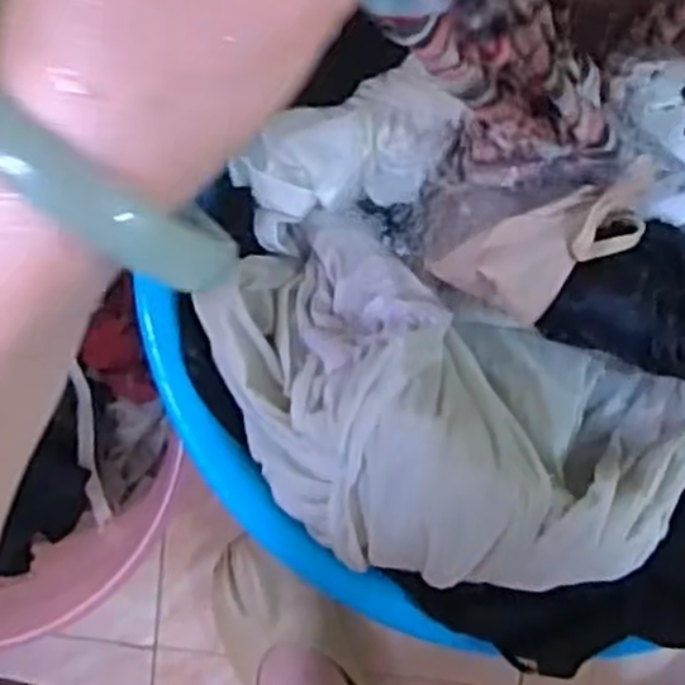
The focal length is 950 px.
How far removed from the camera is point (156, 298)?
22.93 inches

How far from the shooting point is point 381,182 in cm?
60.1

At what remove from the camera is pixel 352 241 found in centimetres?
60.0

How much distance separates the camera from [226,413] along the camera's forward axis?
58.9 centimetres

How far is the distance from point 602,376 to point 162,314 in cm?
27.3

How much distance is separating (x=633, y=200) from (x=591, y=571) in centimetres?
22.6

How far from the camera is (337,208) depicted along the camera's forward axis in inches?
23.94

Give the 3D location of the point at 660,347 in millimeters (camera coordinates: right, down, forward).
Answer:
(181, 3, 537)

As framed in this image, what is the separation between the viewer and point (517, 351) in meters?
0.581

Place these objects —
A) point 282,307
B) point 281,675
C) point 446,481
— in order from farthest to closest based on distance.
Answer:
point 281,675 > point 282,307 > point 446,481

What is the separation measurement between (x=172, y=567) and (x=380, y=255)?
0.339 meters

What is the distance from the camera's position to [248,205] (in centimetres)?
62.0

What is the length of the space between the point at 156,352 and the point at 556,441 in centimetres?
24.9

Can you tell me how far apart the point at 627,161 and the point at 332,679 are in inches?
16.80

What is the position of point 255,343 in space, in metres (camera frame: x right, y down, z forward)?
(-0.052, 0.001, 0.561)

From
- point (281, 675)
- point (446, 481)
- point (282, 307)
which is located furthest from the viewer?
point (281, 675)

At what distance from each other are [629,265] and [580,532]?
0.163 metres

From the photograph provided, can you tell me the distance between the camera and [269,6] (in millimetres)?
169

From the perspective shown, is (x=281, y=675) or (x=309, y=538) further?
(x=281, y=675)

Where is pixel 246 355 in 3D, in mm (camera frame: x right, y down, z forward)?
(-57, 8, 562)

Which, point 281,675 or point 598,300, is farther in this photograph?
point 281,675

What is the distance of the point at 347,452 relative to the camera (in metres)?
0.519

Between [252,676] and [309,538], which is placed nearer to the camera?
[309,538]
